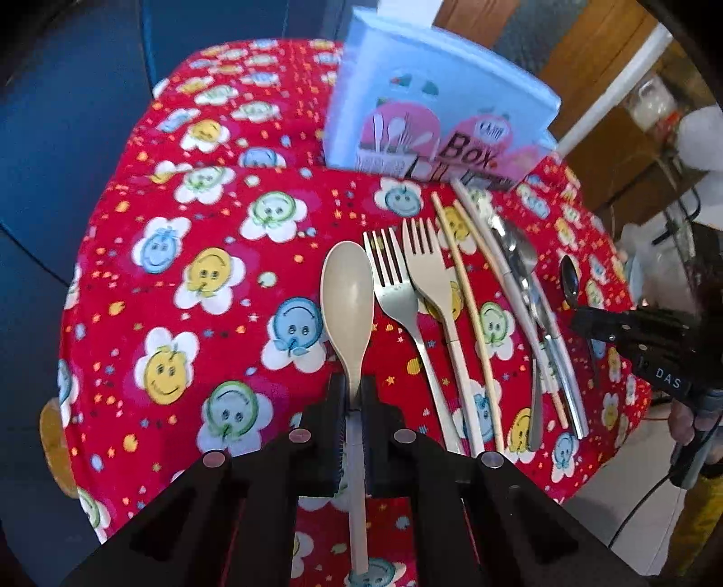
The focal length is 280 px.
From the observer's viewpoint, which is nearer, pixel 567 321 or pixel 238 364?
pixel 238 364

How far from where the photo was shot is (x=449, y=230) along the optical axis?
17.4 centimetres

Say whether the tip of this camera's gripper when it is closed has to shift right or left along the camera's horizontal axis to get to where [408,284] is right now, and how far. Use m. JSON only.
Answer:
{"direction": "right", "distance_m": 0.031}

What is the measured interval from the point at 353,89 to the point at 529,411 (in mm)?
228

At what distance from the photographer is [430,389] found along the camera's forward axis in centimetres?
14.3

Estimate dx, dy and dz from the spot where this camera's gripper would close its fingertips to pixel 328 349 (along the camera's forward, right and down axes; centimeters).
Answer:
(0.7, -1.3, -1.5)

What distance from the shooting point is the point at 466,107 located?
0.428 feet

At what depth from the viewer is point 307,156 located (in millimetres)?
198

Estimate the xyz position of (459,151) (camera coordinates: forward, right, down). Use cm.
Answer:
(16.8, 7.5, -11.4)

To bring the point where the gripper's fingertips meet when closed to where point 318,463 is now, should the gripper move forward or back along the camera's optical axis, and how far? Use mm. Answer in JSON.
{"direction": "back", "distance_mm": 60}

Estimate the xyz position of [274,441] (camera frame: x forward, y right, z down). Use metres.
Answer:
(0.076, -0.024, 0.040)

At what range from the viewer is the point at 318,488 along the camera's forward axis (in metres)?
0.064

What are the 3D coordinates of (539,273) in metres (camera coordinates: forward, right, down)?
(0.191, 0.150, -0.029)

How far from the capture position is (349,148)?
0.167 metres

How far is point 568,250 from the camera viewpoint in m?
0.216

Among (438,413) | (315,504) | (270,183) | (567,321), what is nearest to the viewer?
(315,504)

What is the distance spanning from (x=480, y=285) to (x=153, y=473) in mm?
223

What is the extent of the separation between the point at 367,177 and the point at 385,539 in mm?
227

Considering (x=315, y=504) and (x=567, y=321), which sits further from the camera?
(x=567, y=321)

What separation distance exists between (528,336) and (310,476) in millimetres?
166

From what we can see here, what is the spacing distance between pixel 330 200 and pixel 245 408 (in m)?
0.131

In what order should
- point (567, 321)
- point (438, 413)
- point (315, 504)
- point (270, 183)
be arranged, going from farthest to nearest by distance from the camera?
point (567, 321) > point (270, 183) > point (438, 413) > point (315, 504)

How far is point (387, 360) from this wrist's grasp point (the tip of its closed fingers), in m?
0.023

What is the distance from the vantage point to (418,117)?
0.457ft

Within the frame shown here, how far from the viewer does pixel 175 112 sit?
16.7 centimetres

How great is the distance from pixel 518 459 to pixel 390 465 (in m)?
0.128
